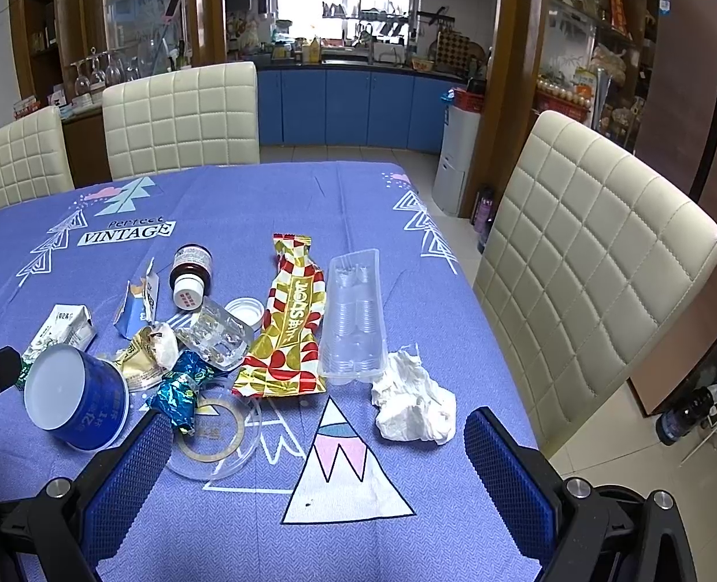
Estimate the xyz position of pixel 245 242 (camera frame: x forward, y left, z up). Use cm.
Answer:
(44.0, 14.4, 6.4)

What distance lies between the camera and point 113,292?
0.352 metres

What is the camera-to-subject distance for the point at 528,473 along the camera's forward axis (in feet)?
0.237

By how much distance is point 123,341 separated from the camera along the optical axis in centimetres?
29.9

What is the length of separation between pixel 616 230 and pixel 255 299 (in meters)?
0.444

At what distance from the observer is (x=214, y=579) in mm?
159

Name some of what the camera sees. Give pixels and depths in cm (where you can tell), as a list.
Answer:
- crumpled white tissue (410,408): 23.3 cm
- clear plastic tray (353,322)
- clear plastic lid (213,436)

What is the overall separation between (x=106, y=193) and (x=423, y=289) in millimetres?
619

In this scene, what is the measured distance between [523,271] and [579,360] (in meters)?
0.203

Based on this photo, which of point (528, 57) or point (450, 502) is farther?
point (528, 57)

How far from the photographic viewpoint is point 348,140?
3.022m

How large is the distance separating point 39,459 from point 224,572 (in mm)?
194

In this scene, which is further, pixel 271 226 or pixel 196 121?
pixel 196 121

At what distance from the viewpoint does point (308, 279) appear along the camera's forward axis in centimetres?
36.4

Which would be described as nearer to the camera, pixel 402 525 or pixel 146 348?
pixel 402 525

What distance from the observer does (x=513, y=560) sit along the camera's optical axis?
0.604ft

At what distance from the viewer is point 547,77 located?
152.0 centimetres

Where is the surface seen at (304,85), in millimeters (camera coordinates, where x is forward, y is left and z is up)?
(2647, 407, 1750)
